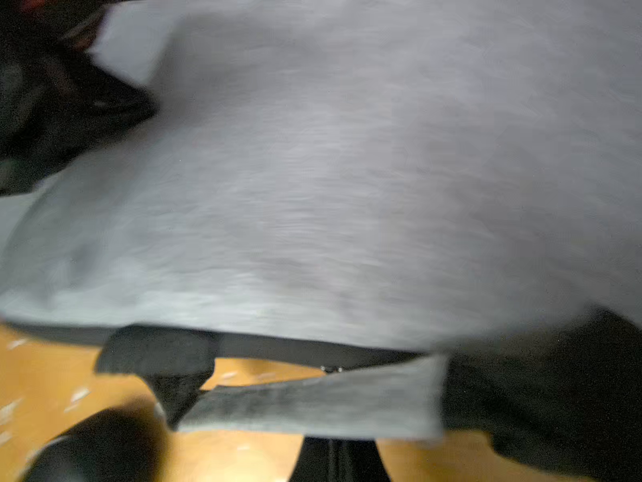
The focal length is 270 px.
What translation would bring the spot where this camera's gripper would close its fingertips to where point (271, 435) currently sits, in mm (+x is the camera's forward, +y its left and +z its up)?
(36, 26, -37)

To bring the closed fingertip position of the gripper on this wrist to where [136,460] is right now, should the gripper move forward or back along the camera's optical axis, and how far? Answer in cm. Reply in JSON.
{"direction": "forward", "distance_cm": 3.8}

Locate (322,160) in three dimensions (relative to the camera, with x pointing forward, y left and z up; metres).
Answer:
(0.106, -0.001, 0.030)

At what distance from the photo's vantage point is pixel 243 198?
104mm

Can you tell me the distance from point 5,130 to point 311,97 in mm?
151

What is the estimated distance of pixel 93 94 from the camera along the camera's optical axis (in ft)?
0.46

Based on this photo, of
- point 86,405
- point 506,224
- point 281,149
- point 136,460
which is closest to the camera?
point 506,224

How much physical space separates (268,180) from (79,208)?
101 millimetres

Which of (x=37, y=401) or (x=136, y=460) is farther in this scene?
(x=37, y=401)

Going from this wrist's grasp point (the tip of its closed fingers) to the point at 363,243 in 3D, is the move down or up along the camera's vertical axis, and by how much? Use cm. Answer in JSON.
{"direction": "up", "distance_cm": 5.0}

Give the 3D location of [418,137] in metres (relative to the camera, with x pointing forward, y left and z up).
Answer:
(0.103, -0.037, 0.037)

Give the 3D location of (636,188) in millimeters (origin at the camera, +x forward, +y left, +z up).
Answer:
(85, -103, 16)

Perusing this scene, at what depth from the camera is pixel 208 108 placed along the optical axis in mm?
146

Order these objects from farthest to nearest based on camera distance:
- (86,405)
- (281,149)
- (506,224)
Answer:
(86,405)
(281,149)
(506,224)

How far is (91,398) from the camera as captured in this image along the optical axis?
17.0 cm

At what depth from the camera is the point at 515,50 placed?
11.5 centimetres

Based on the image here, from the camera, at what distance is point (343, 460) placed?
2.57 inches

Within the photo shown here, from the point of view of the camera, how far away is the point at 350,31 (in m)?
0.15

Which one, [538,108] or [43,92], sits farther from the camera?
[43,92]

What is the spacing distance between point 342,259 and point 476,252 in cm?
4.3

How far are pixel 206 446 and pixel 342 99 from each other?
171mm

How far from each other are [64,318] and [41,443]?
0.12m

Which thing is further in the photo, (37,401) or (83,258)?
(37,401)

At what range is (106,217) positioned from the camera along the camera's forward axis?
12.0 centimetres

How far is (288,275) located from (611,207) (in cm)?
10.6

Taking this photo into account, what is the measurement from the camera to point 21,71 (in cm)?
12.0

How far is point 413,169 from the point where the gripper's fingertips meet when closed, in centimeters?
8.1
